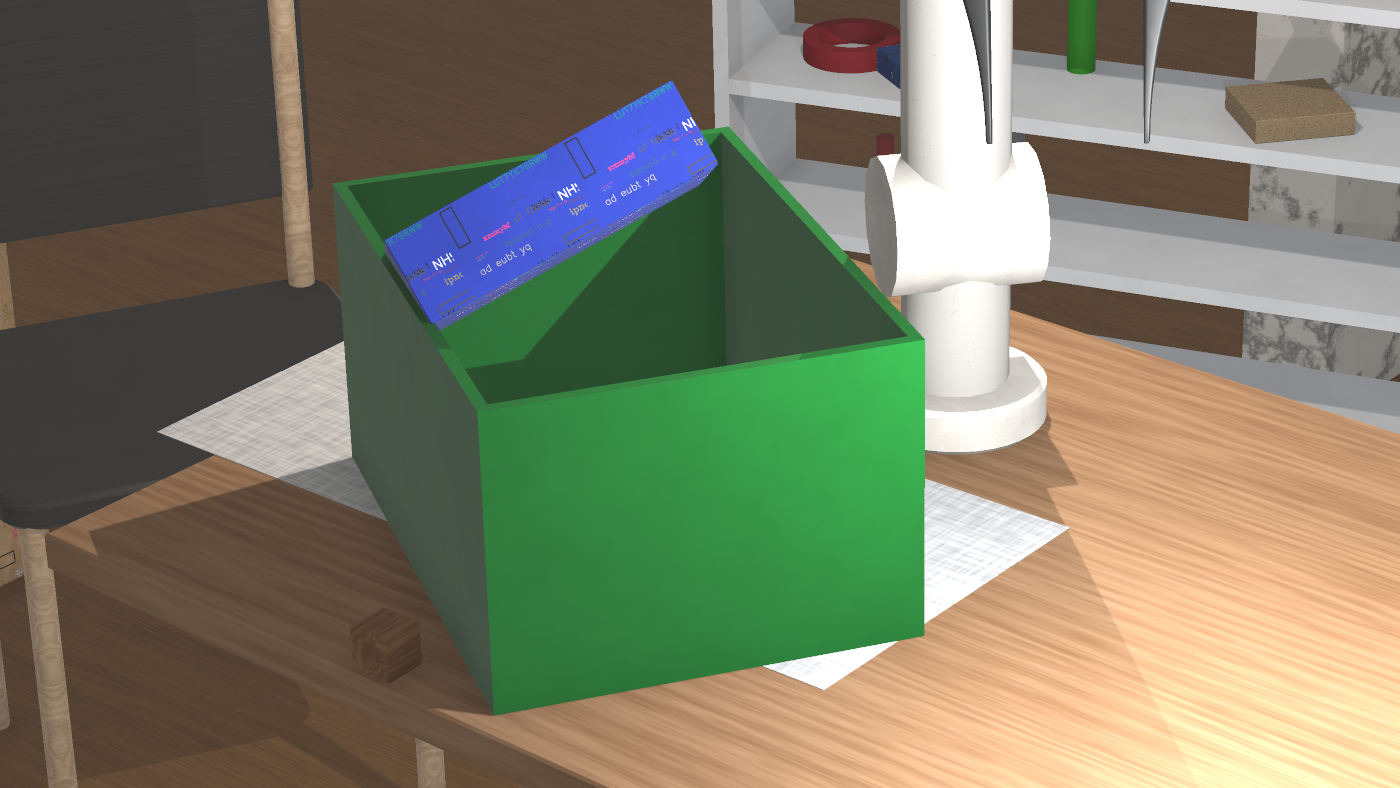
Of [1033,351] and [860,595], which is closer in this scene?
[860,595]

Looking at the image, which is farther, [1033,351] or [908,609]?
[1033,351]

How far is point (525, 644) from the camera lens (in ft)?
7.878

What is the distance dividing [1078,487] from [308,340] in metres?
1.360

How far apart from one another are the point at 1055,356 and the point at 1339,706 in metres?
0.556

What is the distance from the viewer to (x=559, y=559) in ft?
7.818

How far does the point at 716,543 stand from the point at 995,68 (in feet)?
1.475

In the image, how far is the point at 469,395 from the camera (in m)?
2.342

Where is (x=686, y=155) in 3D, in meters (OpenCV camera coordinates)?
(-0.009, -0.158, 2.458)

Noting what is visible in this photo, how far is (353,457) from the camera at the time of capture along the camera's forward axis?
9.038ft

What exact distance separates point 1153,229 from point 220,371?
1.000 metres

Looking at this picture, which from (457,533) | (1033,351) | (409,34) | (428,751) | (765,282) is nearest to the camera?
(457,533)

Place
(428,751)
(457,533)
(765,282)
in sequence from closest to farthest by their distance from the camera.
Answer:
(457,533) → (765,282) → (428,751)

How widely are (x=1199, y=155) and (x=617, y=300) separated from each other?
1.158 meters

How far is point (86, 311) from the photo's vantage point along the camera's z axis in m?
5.057

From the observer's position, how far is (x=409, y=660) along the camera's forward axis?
246.8 centimetres

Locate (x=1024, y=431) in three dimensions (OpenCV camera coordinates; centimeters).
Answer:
(24.1, 2.8, 275.0)

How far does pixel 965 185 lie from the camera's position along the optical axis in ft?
8.778

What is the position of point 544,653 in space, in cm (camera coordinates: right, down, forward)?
(-10.1, 16.8, 240.9)

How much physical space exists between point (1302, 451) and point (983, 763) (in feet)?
1.649

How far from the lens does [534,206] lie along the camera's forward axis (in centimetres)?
244.9

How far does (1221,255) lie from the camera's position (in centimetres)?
389.5

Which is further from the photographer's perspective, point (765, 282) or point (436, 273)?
point (765, 282)
